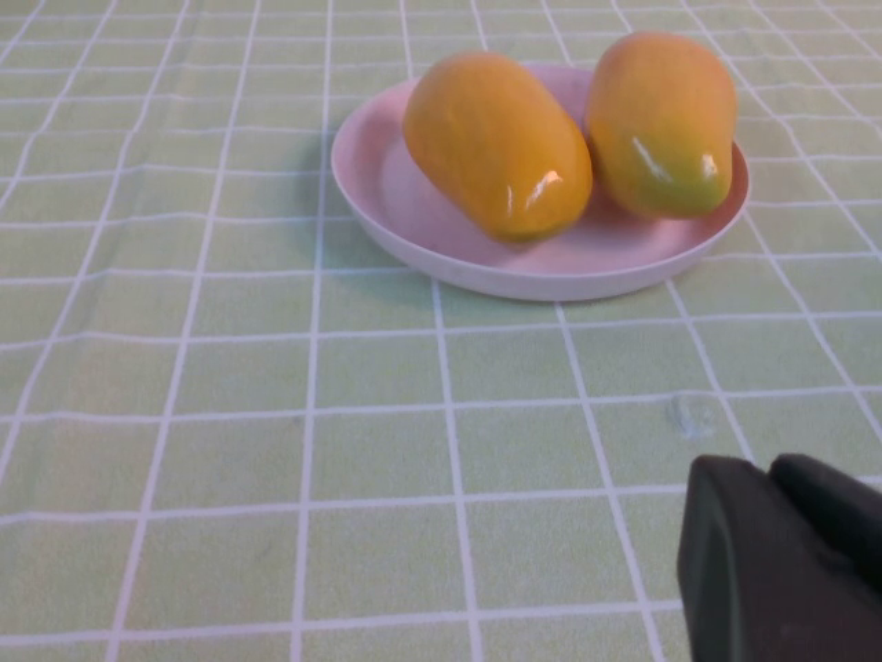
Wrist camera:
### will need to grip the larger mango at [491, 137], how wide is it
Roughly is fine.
6cm

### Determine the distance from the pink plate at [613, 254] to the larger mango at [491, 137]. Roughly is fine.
7cm

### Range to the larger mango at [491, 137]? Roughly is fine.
33cm

